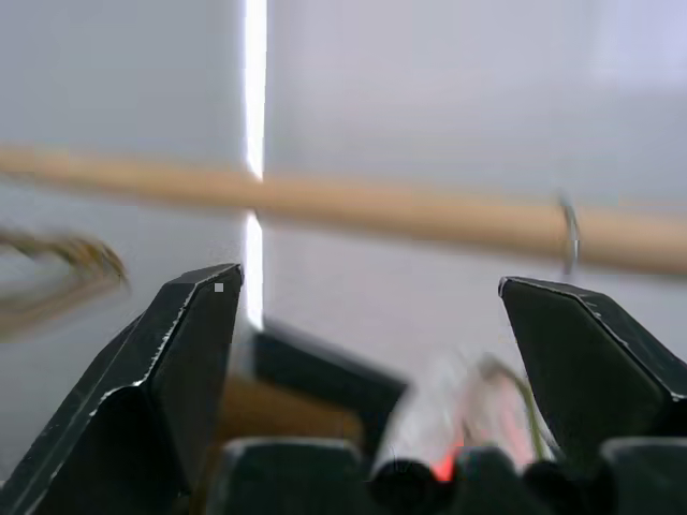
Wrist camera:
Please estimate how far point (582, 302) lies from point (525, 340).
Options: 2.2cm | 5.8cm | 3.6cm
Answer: 2.2cm
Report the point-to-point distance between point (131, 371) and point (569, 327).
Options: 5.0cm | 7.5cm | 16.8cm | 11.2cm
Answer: 7.5cm
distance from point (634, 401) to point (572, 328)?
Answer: 1.7cm
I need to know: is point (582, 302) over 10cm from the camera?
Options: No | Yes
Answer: No
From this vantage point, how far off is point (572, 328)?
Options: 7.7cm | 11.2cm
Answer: 7.7cm
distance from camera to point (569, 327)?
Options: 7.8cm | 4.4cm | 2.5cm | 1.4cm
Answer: 7.8cm
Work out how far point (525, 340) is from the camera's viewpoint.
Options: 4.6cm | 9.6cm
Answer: 9.6cm
